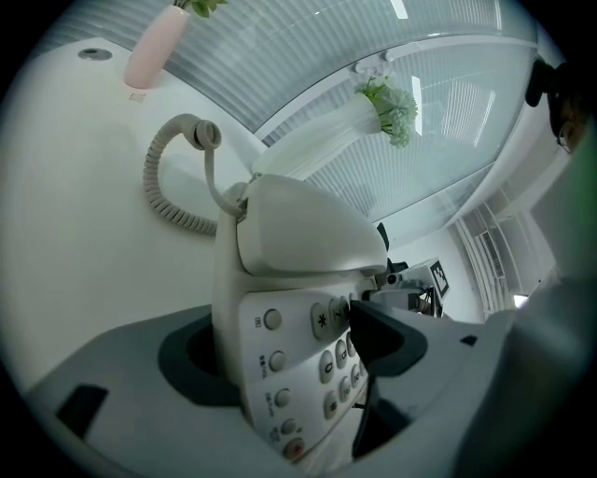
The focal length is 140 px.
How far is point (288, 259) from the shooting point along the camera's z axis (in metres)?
0.08

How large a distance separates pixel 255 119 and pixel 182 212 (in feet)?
1.20

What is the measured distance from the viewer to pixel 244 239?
7.5cm

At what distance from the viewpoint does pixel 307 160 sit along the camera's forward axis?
0.693 feet

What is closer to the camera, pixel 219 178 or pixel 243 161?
pixel 219 178

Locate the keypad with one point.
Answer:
[322,359]

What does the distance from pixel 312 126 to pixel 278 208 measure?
0.20m

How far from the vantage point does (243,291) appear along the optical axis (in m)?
0.07

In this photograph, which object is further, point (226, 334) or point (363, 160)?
point (363, 160)

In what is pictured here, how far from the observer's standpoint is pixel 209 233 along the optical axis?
0.13m

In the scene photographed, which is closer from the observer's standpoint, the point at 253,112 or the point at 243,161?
the point at 243,161

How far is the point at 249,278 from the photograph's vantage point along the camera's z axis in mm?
76

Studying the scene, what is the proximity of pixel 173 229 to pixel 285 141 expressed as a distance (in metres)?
0.21

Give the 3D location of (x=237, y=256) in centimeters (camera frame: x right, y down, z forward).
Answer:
(-3.4, 1.1, 7.5)

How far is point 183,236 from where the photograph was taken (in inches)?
4.24

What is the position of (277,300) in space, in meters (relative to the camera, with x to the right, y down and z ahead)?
(-0.014, 0.040, 0.085)

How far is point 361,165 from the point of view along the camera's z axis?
0.54 m
